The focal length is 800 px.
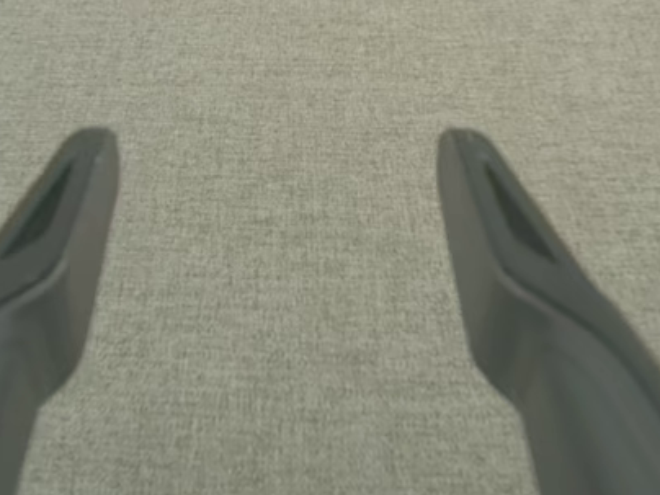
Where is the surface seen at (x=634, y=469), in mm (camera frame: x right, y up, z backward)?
(24, -17, -69)

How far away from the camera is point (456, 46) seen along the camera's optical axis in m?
0.26

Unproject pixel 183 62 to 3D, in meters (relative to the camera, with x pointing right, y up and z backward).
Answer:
(-0.046, 0.059, -0.247)

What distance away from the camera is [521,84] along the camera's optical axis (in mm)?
244

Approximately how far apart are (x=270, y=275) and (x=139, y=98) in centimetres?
7.6

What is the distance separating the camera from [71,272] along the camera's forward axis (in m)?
0.08

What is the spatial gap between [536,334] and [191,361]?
0.388 feet

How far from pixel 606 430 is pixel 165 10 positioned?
0.756ft

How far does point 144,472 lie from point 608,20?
0.667ft

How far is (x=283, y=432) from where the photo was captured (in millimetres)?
178

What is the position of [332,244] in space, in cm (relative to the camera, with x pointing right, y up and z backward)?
(0.1, 0.1, -20.6)

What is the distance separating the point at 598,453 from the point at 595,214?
15.2cm

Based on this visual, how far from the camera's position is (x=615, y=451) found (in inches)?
2.77

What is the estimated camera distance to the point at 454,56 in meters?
0.25

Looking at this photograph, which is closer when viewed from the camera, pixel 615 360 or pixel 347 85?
pixel 615 360

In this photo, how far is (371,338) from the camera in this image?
0.19 m

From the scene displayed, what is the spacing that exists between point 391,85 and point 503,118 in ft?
0.11

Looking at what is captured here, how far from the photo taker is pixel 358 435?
0.18 metres

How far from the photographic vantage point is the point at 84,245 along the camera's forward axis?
0.09 meters
